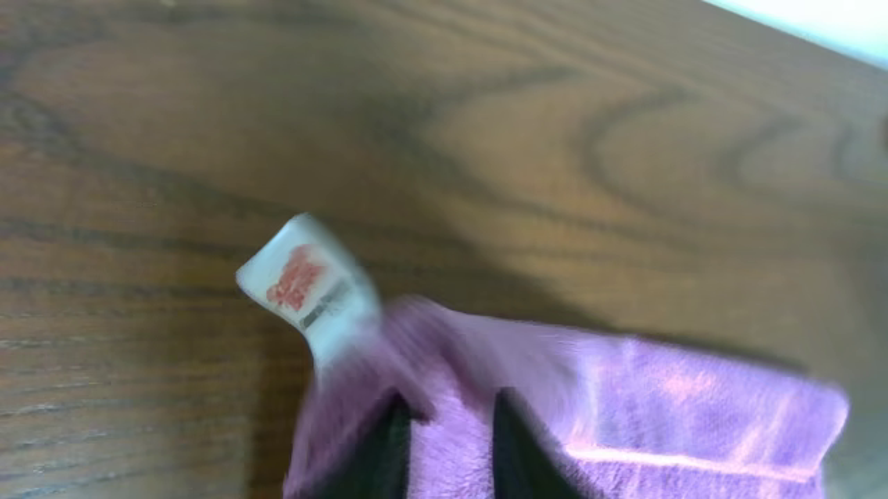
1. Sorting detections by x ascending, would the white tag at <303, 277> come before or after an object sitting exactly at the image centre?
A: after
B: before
B
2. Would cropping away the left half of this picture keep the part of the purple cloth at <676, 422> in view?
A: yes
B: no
A
